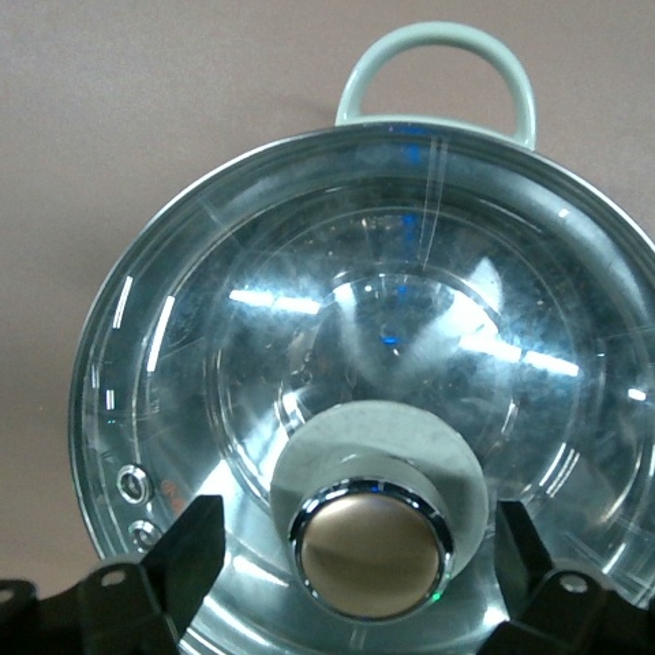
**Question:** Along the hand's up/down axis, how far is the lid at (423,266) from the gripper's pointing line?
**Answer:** I'd say 84 millimetres up.

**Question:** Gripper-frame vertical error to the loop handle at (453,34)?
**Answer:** 162 millimetres up relative to the gripper axis.

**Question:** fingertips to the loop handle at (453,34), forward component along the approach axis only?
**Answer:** Around 28 millimetres forward.

